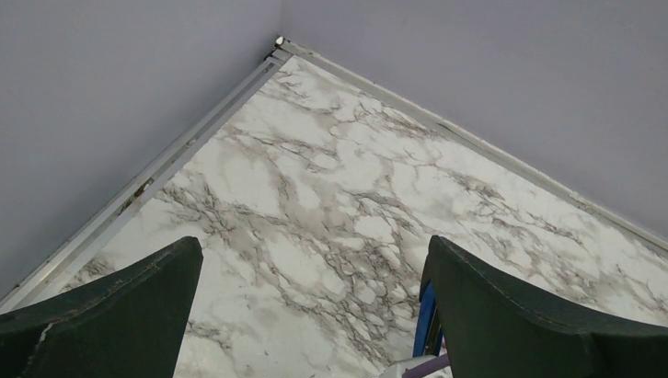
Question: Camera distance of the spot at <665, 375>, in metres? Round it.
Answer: Maybe 0.05 m.

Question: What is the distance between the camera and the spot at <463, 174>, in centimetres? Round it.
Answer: Close to 66 cm.

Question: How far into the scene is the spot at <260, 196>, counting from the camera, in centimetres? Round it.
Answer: Depth: 53 cm.

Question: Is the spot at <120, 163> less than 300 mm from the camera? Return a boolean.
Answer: false

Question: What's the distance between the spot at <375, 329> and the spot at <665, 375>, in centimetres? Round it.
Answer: Straight line: 45 cm.

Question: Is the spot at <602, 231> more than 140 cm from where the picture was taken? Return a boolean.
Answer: false

